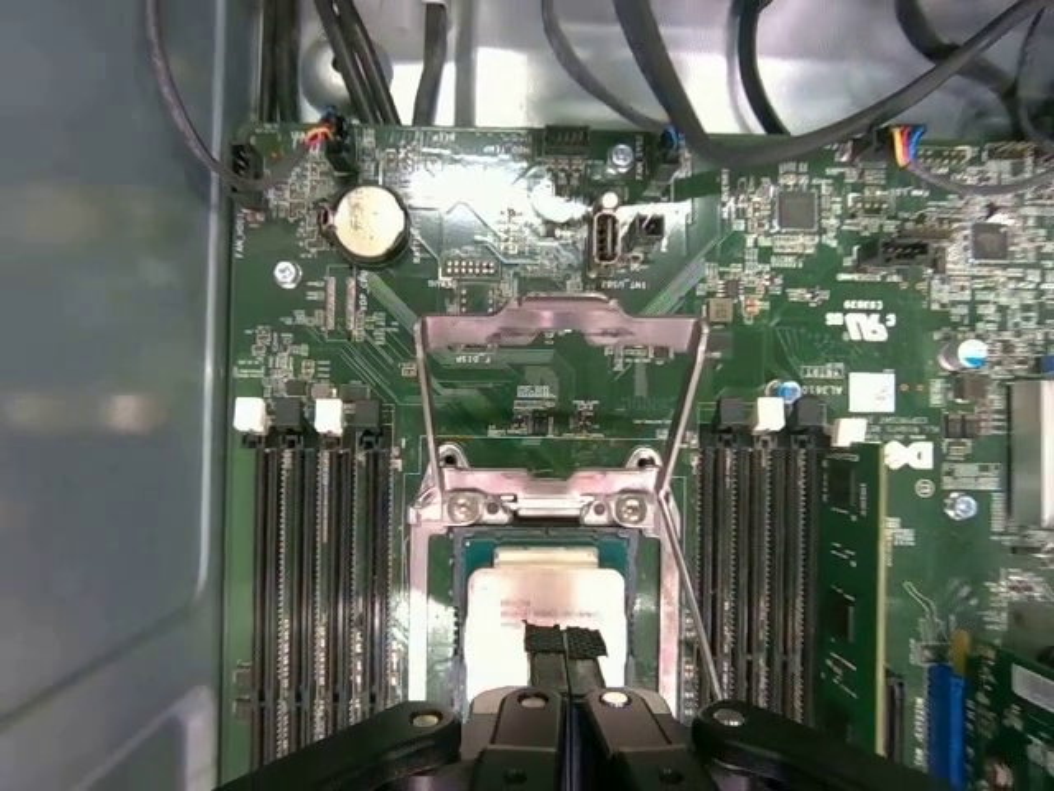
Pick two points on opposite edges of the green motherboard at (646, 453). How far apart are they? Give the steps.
Physical size ≈ 22.6 cm
Edges: (229, 453), (1008, 453)
Apparent size = 1008 - 229 = 779 px
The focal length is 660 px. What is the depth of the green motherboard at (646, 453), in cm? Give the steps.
Distance from the camera = focal length × physical size / apparent size = 660 × 22.6 / 779 = 19.1 cm
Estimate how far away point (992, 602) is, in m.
0.189
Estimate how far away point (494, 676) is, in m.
0.175
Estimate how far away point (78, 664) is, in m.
0.126
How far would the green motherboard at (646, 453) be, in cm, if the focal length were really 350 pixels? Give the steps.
Distance from the camera = focal length × physical size / apparent size = 350 × 22.6 / 779 = 10.2 cm
